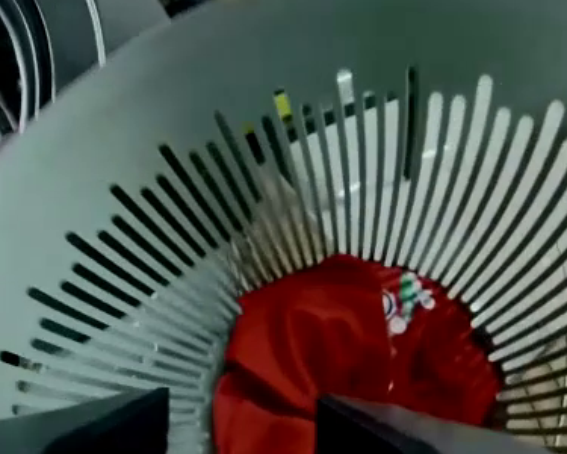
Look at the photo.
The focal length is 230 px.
### From the camera, how far is the point at (310, 197) (meters)?
0.195 m

### Depth comparison between the grey slatted laundry basket @ (206, 164) and the point at (374, 214): which is farther?
the point at (374, 214)

